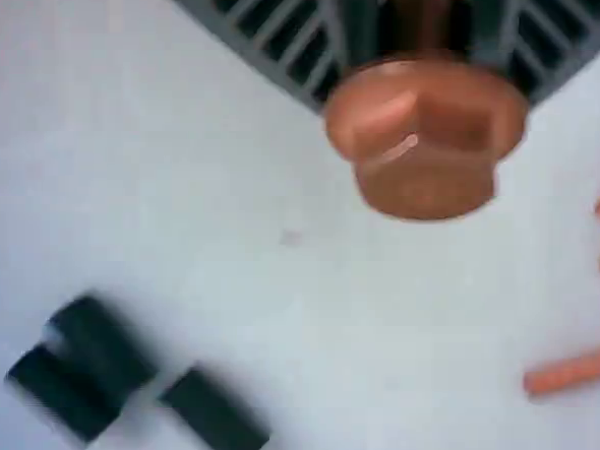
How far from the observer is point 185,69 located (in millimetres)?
286

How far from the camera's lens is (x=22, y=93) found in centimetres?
26.8

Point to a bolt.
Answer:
[424, 138]

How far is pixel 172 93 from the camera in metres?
0.283

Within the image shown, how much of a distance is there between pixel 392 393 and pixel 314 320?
66mm

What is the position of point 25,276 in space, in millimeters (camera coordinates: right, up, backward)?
(-154, -29, -258)

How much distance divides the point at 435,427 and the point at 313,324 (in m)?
0.099

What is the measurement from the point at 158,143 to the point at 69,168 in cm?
5.2

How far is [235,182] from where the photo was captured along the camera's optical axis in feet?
0.932

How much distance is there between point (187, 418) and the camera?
255mm

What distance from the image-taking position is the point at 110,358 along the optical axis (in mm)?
253

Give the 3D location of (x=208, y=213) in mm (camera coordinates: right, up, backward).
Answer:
(-55, 7, -280)

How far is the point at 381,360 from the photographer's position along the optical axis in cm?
28.8

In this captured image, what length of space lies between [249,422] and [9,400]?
5.18 inches

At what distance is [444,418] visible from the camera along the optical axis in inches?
11.42
